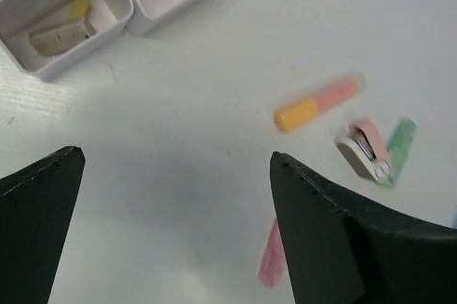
Does the TCP fall short of the green marker near (x=403, y=138) after 20 cm along its heading? no
Looking at this frame, how far are the fingertips from the orange marker near (x=297, y=113)? (in centimeters) Number only. 25.3
How far is the green marker near (x=403, y=138) laterally from where the fingertips are? (in centimeters) Number only. Count right as positive. 25.3
